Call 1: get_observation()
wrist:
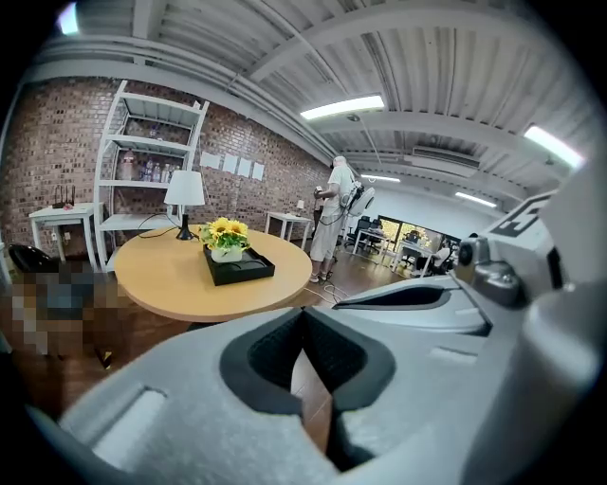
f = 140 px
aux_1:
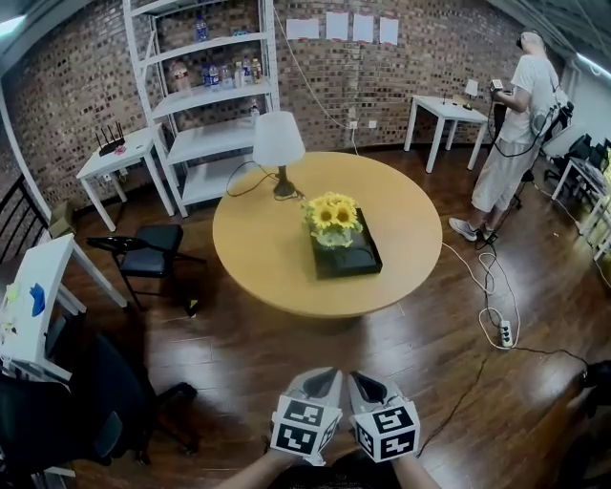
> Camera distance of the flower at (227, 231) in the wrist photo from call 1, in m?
approx. 0.48 m
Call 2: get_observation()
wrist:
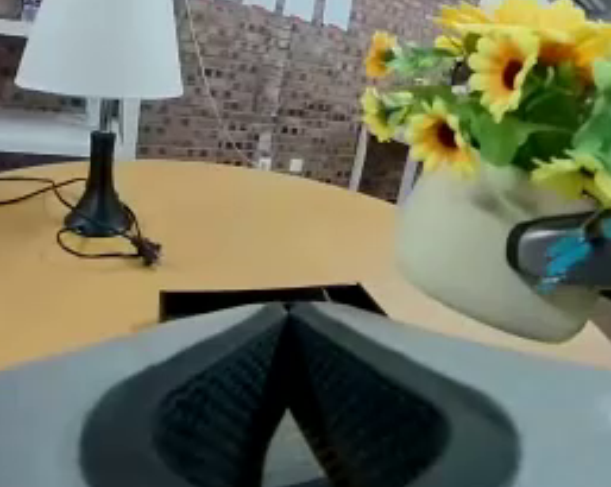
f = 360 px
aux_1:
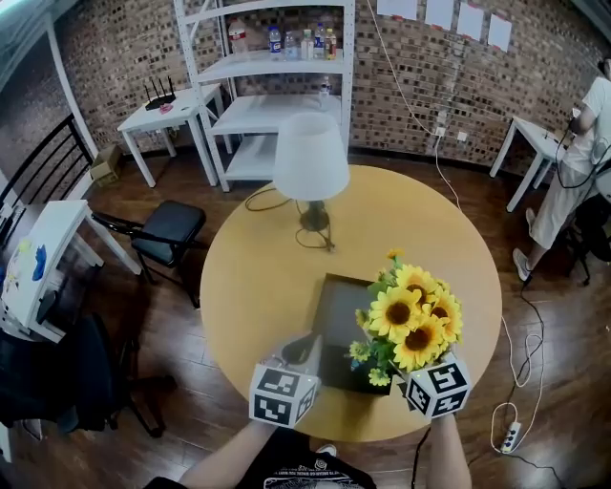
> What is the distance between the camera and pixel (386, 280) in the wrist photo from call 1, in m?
approx. 2.55 m
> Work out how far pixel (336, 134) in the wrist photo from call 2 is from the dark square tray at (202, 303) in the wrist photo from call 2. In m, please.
approx. 2.27 m
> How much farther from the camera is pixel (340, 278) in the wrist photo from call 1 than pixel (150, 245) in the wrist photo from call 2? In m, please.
1.86 m
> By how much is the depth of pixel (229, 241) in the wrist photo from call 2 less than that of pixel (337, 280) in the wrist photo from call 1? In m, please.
1.64 m
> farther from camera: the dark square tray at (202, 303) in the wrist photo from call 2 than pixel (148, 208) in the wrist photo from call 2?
no
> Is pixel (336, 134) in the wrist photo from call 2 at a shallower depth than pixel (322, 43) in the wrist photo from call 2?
no
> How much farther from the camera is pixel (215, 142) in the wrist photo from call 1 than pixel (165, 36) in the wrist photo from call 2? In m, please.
1.36 m
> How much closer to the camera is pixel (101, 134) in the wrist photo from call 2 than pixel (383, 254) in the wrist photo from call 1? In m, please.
4.19 m
